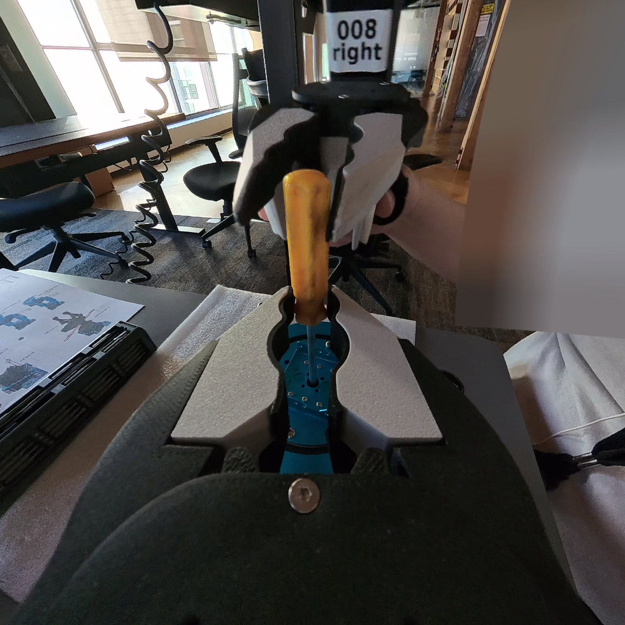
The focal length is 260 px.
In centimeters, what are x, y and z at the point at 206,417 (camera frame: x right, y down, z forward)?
(-2.8, 2.8, 6.9)

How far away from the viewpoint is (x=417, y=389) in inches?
2.98

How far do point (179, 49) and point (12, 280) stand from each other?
563.0 centimetres

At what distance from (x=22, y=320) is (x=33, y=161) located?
109.5cm

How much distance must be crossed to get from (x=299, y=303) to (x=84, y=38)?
4.95 m

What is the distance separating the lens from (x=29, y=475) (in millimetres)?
214

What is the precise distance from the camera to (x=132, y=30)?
130.83 inches

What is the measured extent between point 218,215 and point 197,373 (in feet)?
8.30

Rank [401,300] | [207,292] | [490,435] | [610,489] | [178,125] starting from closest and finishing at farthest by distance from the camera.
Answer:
1. [490,435]
2. [610,489]
3. [401,300]
4. [207,292]
5. [178,125]

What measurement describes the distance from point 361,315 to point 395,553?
0.07 meters

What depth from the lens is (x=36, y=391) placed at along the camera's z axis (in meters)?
0.23

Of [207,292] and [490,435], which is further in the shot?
[207,292]

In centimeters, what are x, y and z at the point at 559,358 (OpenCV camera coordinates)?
(24.4, 4.6, 25.9)

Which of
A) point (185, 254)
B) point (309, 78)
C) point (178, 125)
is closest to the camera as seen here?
point (309, 78)

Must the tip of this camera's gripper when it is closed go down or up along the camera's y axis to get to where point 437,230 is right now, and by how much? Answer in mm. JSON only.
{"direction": "up", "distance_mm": 67}

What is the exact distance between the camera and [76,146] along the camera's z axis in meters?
1.07

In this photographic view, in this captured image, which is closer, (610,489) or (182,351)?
(610,489)

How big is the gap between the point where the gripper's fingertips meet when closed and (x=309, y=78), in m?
1.20

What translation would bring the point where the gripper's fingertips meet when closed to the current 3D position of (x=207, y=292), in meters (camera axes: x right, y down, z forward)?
(-0.613, -0.101, 1.379)

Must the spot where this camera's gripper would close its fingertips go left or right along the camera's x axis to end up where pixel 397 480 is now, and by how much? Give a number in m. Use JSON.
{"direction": "right", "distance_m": 0.017}

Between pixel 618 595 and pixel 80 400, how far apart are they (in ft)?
1.46

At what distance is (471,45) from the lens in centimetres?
385.3

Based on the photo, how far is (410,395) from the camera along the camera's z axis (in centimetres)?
7.4

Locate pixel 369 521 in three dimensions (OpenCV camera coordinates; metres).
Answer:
(0.010, 0.037, 0.047)

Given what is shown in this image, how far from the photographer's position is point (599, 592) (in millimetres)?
190

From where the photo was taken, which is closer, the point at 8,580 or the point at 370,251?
the point at 8,580

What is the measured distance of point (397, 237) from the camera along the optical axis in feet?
0.91
